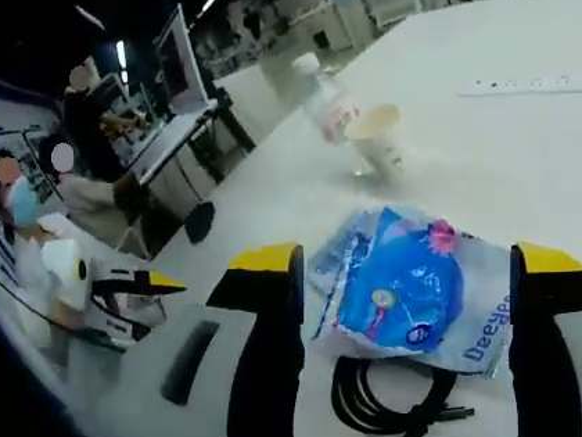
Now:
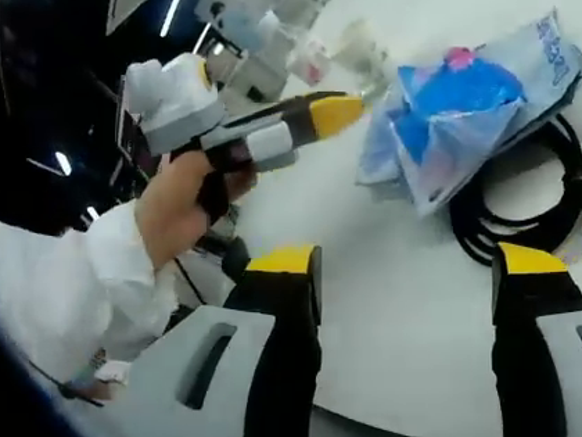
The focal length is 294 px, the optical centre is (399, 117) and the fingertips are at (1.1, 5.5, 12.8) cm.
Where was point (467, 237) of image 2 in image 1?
[342, 391]
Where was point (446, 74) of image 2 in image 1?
[422, 241]
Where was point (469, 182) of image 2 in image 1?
[359, 358]
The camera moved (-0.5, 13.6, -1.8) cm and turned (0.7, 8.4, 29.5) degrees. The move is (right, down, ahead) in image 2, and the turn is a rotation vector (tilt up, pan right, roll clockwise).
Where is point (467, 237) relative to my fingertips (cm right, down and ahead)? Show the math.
Match in image 1: (342, 391)
Lens distortion: too large to triangulate
Estimated depth ≈ 18.1 cm
Right of the camera ≈ 4.5 cm
Down from the camera ≈ 8.1 cm
Offset = (right, down, depth) − fingertips = (4.5, 8.1, 18.1) − (1.1, 5.5, 12.8) = (3.4, 2.6, 5.3) cm
Between the fingers? no
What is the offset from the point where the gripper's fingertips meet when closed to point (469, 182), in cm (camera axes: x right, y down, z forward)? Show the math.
Match in image 1: (359, 358)
Lens distortion: too large to triangulate
Estimated depth ≈ 20.4 cm
Right of the camera ≈ 5.0 cm
Down from the camera ≈ 4.7 cm
Offset = (right, down, depth) − fingertips = (5.0, 4.7, 20.4) − (1.1, 5.5, 12.8) = (3.9, -0.8, 7.6) cm
Between the fingers? no
